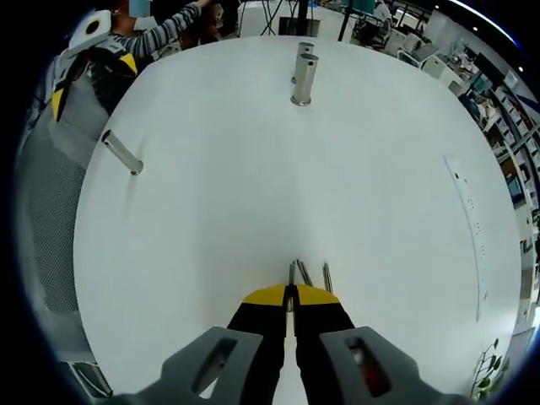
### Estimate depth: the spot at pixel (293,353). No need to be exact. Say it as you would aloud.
one hundred two millimetres

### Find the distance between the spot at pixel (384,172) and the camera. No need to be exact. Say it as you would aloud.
one hundred sixty-five millimetres

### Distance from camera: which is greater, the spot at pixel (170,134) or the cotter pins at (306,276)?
the spot at pixel (170,134)

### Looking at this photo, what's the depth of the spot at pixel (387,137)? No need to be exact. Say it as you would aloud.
one hundred eighty-six millimetres

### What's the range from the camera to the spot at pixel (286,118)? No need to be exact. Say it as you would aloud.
one hundred eighty-one millimetres

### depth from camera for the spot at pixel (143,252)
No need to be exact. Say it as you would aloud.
one hundred twenty millimetres

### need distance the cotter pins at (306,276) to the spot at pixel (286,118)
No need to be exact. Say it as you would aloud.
one hundred fifty-nine millimetres

